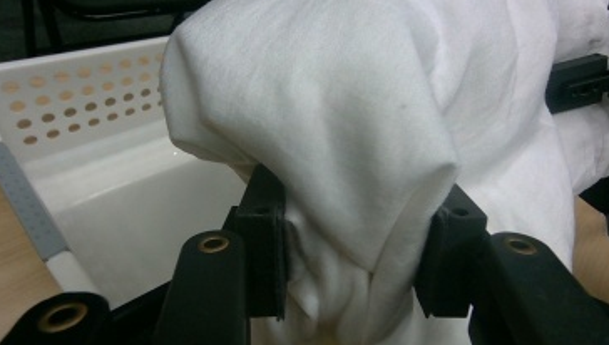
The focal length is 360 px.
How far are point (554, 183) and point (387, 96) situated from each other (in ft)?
0.280

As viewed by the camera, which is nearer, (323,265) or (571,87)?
(323,265)

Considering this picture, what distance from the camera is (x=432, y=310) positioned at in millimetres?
79

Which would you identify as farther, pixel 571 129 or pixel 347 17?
pixel 571 129

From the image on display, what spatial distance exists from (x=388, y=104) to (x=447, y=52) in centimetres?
3.1

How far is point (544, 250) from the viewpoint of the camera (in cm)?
6.9

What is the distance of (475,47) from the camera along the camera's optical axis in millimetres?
97

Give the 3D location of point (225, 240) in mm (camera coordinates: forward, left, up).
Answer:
(73, 16, -14)

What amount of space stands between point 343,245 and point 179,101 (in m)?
0.054

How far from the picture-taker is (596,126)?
188 millimetres

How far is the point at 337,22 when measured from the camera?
83mm

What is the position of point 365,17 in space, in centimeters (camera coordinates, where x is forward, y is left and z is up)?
(8.2, -1.4, 3.5)

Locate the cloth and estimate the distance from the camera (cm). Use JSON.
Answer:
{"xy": [317, 99], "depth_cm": 8.0}

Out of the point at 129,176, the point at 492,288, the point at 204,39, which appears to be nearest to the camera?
the point at 492,288

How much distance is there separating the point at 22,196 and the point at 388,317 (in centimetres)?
18.6

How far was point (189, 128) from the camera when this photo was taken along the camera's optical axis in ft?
0.305

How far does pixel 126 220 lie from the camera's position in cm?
27.2

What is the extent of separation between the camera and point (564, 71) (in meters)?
0.170
